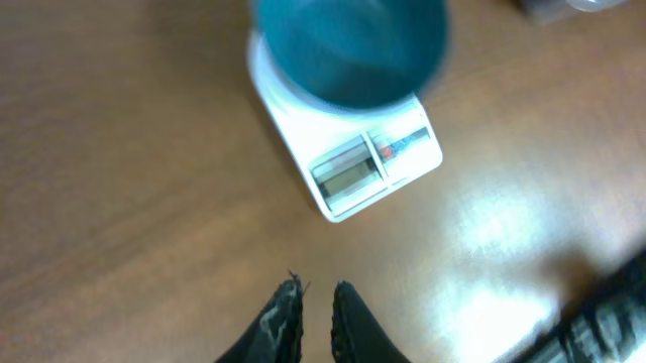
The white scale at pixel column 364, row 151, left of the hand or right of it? right
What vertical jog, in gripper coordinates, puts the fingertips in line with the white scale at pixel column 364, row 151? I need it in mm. 50 down
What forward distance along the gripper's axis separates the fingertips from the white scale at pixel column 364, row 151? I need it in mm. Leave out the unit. 250
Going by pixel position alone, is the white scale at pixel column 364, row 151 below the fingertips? no
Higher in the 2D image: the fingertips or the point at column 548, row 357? the fingertips
